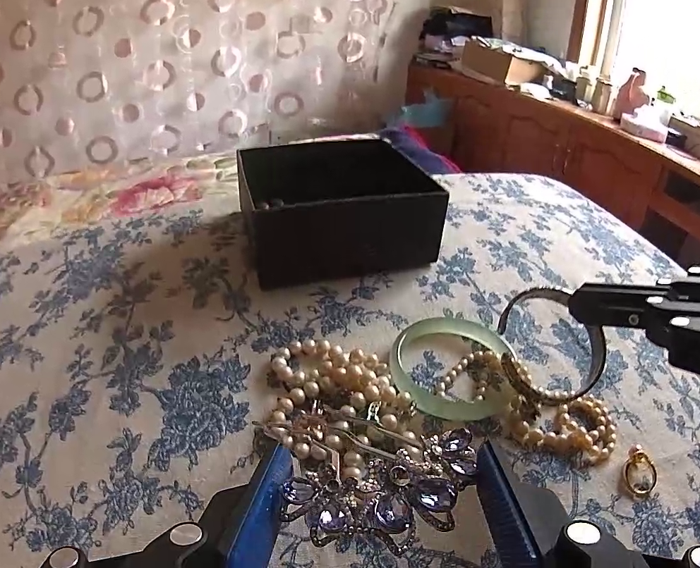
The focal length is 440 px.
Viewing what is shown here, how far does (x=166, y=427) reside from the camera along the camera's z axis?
7.37 inches

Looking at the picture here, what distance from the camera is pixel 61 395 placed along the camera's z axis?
0.20 metres

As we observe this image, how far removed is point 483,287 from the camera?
290 mm

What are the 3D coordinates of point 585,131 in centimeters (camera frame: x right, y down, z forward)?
(80.4, -56.5, 130.2)

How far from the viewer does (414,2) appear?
6.414ft

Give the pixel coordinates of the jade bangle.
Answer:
(450, 370)

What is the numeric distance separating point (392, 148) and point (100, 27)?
1923 mm

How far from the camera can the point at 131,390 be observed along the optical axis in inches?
8.07

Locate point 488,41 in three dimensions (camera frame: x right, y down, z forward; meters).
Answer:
(0.599, -1.139, 1.700)

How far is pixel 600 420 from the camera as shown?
0.634 ft

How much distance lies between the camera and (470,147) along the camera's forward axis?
189.2 centimetres

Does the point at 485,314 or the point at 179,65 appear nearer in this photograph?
the point at 485,314

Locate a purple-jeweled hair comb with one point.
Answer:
[387,488]

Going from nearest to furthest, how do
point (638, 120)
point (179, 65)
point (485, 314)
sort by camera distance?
1. point (485, 314)
2. point (638, 120)
3. point (179, 65)

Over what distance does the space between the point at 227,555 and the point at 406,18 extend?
2.45 m

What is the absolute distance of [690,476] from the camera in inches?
6.39

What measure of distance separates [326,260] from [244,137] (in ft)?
6.57

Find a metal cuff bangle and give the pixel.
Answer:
[554,347]

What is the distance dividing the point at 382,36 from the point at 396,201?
214.5cm

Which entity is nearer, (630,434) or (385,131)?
(630,434)
